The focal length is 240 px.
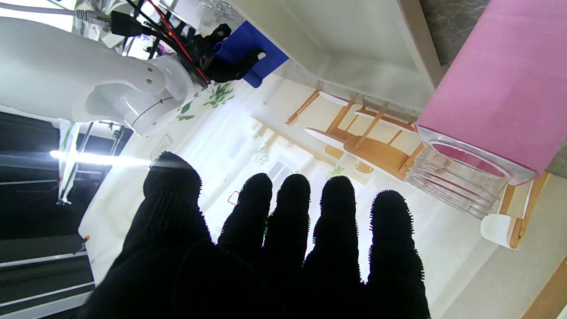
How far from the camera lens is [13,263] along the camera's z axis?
7.266 ft

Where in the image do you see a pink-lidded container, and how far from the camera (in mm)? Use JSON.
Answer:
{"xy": [483, 102], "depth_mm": 117}

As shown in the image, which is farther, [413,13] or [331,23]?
[331,23]

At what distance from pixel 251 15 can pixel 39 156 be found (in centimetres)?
346.6

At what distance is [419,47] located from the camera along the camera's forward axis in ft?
0.587

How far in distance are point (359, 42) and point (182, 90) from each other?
10.54 inches

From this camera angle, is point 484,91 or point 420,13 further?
point 420,13

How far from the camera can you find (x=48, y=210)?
106.01 inches

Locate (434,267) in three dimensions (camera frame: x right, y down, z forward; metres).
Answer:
(0.256, 0.170, 0.390)

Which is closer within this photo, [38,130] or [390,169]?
[390,169]

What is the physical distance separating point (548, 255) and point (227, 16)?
680 mm

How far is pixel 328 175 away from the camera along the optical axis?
579 mm

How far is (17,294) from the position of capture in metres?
2.083

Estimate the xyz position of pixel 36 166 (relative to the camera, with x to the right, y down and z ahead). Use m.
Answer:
(-2.632, 0.044, 2.602)

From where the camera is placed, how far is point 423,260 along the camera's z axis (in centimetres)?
40.2

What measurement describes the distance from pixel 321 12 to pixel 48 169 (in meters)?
3.560

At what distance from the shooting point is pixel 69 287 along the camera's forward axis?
2.415 meters

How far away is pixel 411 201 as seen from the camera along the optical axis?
45.5 cm
